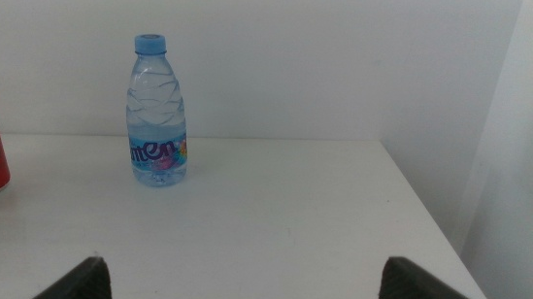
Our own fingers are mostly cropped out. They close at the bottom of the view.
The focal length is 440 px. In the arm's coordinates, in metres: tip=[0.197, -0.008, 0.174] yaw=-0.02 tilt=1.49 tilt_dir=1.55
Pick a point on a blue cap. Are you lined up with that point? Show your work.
Blue cap: at (149, 43)
Spot straight below the gripper: below the image
Offset right in the image ≈ -0.083 m
Offset up in the image ≈ 0.379 m
Image right, in the arm's axes = (cos(yaw), sin(yaw)) = (cos(-0.02), sin(-0.02)) = (1.000, -0.020)
Image up, in the arm's axes = (-sin(yaw), cos(yaw)) = (0.020, 1.000)
Move = offset right × image right + offset up × image up = -0.083 × (1.000, -0.020) + 0.379 × (0.020, 1.000) = (-0.075, 0.381) m
New position = tip + move = (0.197, -0.008) + (-0.075, 0.381) = (0.122, 0.373) m
Distance to move = √((-0.075)² + 0.381²) = 0.388 m
Lined up (within 0.02 m)? 0.388 ≥ 0.02, so no
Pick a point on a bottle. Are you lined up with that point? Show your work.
Bottle: at (154, 111)
Spot straight below the gripper: below the image
Offset right in the image ≈ -0.080 m
Offset up in the image ≈ 0.367 m
Image right, in the arm's axes = (cos(yaw), sin(yaw)) = (cos(-0.02), sin(-0.02)) = (1.000, -0.020)
Image up, in the arm's axes = (-sin(yaw), cos(yaw)) = (0.020, 1.000)
Move = offset right × image right + offset up × image up = -0.080 × (1.000, -0.020) + 0.367 × (0.020, 1.000) = (-0.073, 0.369) m
New position = tip + move = (0.197, -0.008) + (-0.073, 0.369) = (0.124, 0.361) m
Distance to move = √((-0.073)² + 0.369²) = 0.376 m
Lined up (within 0.02 m)? 0.376 ≥ 0.02, so no
